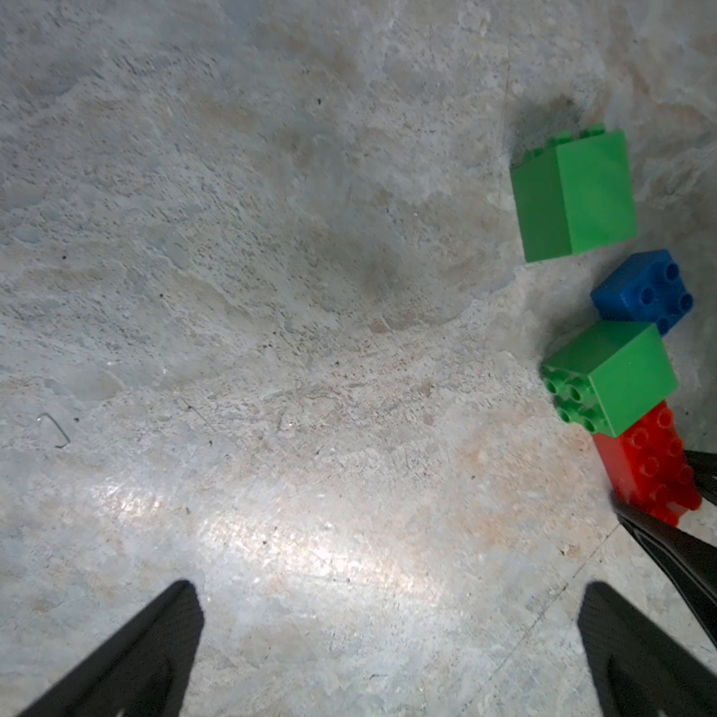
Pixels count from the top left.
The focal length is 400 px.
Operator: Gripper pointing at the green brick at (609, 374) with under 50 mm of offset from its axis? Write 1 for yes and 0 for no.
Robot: 0
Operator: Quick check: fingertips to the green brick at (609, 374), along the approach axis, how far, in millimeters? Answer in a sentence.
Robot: The forward distance from the fingertips along the gripper's pointing direction to the green brick at (609, 374) is 88 mm.
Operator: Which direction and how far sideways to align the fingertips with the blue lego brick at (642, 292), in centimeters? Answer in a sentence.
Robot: The lateral move that lines the hand up with the blue lego brick at (642, 292) is 11.3 cm to the right.
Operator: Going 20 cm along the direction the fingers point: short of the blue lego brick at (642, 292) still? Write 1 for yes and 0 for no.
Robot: 0
